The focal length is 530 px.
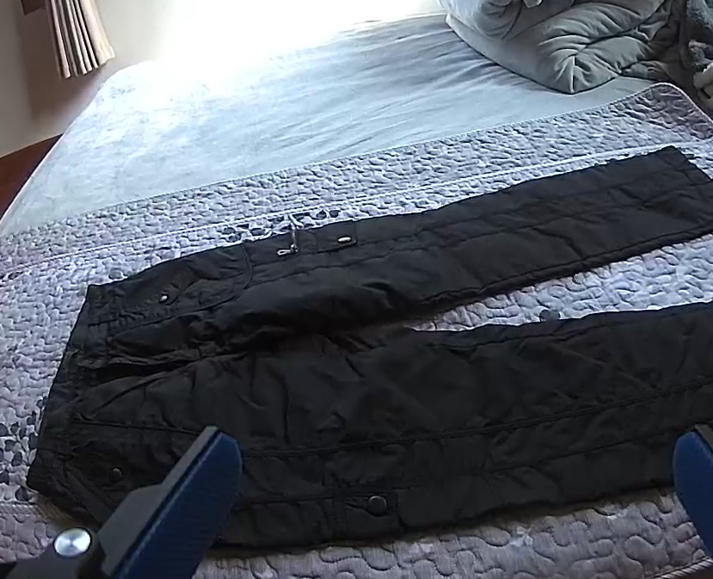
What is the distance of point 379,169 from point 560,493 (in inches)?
24.47

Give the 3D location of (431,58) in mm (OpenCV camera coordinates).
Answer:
(174, -595, 1259)

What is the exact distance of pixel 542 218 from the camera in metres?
0.67

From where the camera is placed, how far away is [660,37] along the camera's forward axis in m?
0.97

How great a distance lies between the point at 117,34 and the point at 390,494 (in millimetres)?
2272

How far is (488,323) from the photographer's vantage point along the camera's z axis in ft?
1.81

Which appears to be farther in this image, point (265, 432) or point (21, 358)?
point (21, 358)

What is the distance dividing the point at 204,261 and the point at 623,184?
62.5 centimetres

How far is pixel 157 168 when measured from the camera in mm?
1056

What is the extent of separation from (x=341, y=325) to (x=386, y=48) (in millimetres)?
1044

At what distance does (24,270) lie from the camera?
2.741 feet

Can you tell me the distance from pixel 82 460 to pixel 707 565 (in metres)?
0.61

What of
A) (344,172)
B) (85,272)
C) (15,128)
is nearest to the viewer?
(85,272)

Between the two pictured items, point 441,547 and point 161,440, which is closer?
point 441,547

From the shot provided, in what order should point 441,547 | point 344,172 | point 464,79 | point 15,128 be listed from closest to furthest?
1. point 441,547
2. point 344,172
3. point 464,79
4. point 15,128

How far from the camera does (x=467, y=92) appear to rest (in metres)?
1.06

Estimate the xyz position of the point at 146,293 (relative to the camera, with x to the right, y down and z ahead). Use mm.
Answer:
(-293, 6, 694)

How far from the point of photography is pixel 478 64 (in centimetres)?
118.6

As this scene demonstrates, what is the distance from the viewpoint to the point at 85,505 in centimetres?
45.4

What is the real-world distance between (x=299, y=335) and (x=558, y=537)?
1.129 feet

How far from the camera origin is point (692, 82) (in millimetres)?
877

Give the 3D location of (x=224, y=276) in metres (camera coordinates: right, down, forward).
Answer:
(-0.178, -0.017, 0.696)

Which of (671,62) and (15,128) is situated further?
(15,128)
